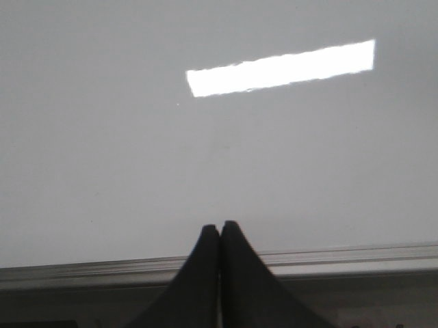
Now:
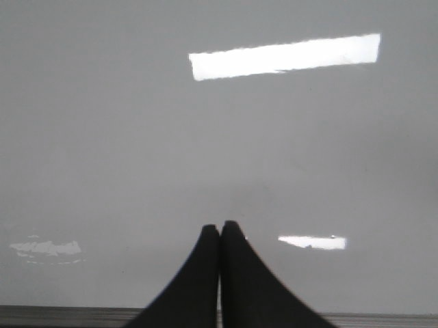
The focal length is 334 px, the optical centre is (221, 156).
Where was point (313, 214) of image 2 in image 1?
[307, 138]
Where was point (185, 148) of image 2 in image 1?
[160, 78]
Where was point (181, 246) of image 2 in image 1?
[159, 186]
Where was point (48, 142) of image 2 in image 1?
[11, 85]
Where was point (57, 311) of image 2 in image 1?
[16, 270]
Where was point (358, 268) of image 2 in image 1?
[364, 196]
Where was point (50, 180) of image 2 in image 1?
[12, 126]
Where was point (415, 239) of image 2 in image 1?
[428, 157]
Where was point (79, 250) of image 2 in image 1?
[43, 200]
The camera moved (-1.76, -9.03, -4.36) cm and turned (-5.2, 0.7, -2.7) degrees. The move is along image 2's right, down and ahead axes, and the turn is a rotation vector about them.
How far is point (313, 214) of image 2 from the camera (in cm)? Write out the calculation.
Match in image 1: (307, 138)
Lens distortion: small
With the camera's turn undone = (307, 138) rotated by (5.2, -0.7, 2.7) degrees = (305, 111)
Parallax in y = 111 - 214 = -103 px
Pixels from centre = 111 - 156 = -45 px
Depth = (focal length · move down - pixels from centre · move ahead) / parallax = (334 · (-9.03) - (-45) · (-4.36)) / (-103) = (-3016.02 - 196.2) / (-103) = -3212.22 / (-103) = 31.2 cm
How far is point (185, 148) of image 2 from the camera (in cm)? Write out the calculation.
Match in image 1: (160, 78)
Lens distortion: small
With the camera's turn undone = (160, 78) rotated by (5.2, -0.7, 2.7) degrees = (159, 42)
Parallax in y = 42 - 148 = -106 px
Pixels from centre = 42 - 156 = -114 px
Depth = (focal length · move down - pixels from centre · move ahead) / parallax = (334 · (-9.03) - (-114) · (-4.36)) / (-106) = (-3016.02 - 497.04) / (-106) = -3513.06 / (-106) = 33.1 cm
